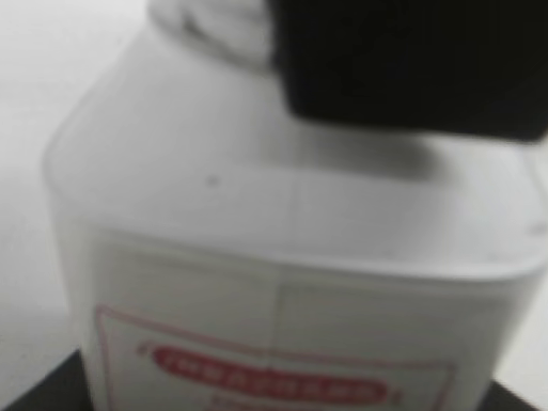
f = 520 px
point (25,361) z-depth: 12.6 cm.
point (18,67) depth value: 21.1 cm.
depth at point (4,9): 24.3 cm.
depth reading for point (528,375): 14.0 cm.
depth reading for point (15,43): 22.4 cm.
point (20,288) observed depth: 13.9 cm.
